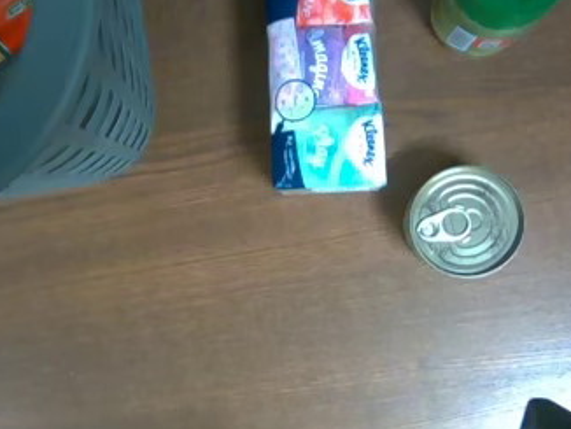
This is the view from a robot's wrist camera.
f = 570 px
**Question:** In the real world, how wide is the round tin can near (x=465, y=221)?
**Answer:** 7.5 centimetres.

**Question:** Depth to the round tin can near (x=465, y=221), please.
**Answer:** 38.5 centimetres.

